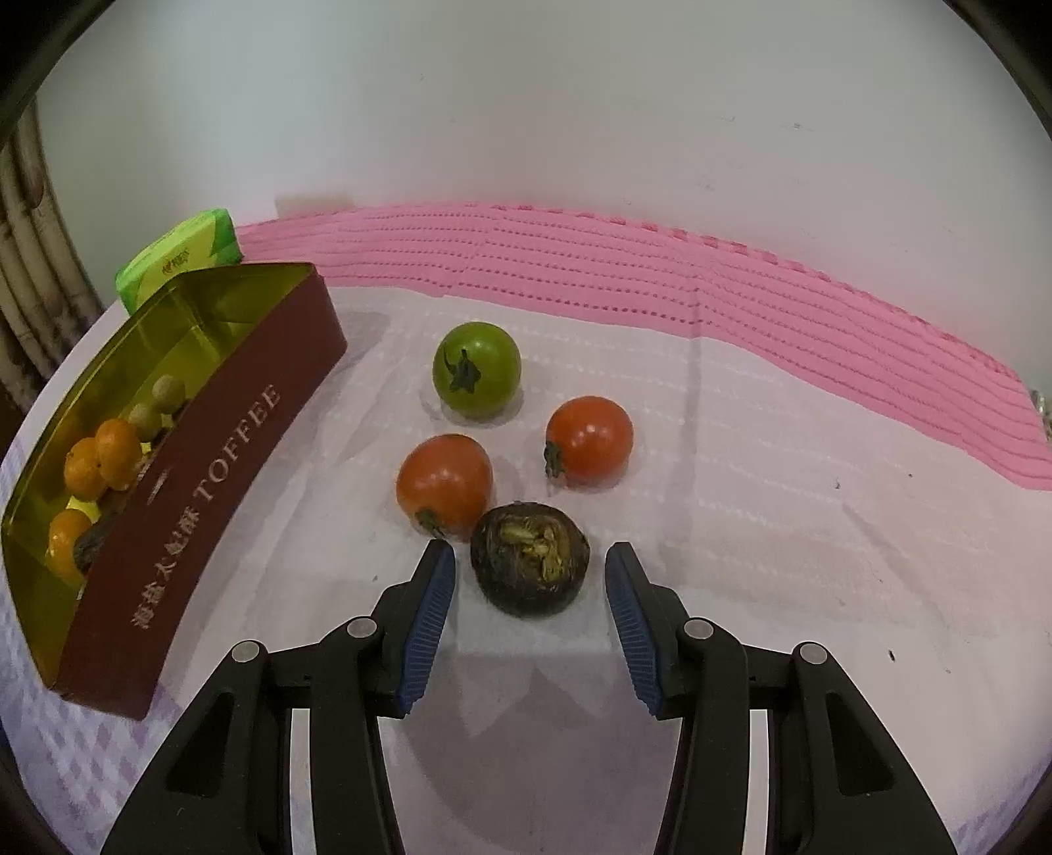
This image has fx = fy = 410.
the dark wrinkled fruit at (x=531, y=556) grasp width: 3.6 cm
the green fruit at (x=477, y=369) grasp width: 3.5 cm
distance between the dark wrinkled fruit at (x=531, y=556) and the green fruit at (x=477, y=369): 7.2 cm
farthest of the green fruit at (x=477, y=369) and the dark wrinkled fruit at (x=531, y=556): the green fruit
